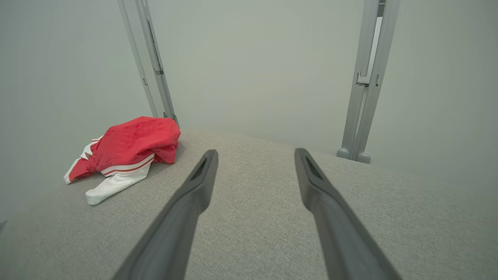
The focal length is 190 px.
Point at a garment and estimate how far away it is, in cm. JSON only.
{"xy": [139, 143], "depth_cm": 38.9}
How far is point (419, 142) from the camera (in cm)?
55.1
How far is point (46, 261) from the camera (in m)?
0.26
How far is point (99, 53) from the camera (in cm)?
82.9
